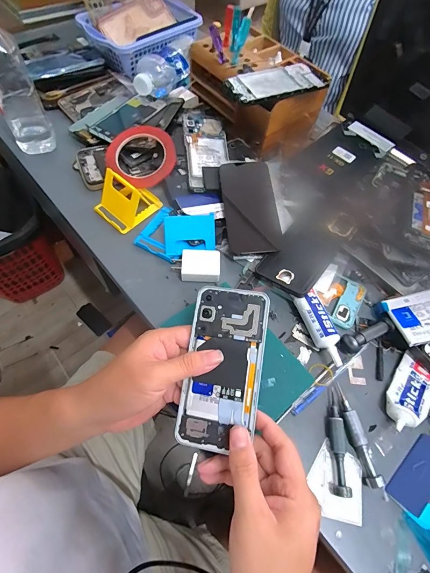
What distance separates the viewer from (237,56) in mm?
487

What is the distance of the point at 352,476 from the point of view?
0.315 metres

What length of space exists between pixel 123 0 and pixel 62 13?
0.615 feet

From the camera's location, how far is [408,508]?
0.988 feet

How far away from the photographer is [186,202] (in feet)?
1.485

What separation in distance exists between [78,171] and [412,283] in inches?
21.42

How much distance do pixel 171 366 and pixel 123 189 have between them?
32.3 centimetres

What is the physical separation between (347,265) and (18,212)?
1.126 meters

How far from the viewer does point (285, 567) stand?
8.86 inches

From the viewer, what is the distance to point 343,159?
1.598 feet

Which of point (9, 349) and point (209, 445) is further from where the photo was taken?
point (9, 349)

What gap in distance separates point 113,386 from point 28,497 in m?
0.140

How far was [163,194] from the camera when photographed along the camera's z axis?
49.1 centimetres

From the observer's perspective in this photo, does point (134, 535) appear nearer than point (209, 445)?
No

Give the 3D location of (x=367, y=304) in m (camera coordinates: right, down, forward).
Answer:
(0.213, 0.025, 0.416)

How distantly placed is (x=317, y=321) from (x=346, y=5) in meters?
0.781

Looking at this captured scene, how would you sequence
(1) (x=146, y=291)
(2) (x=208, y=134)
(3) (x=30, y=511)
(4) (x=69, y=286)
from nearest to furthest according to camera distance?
(3) (x=30, y=511), (1) (x=146, y=291), (2) (x=208, y=134), (4) (x=69, y=286)

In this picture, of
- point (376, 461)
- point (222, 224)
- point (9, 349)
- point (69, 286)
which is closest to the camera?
point (376, 461)

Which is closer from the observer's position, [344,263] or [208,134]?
[344,263]

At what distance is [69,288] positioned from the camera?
119.8 cm

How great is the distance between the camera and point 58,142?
525 millimetres

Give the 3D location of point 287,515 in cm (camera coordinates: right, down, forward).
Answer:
(5.7, 18.0, 23.6)

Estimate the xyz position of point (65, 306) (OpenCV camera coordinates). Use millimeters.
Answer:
(-578, 76, 1159)
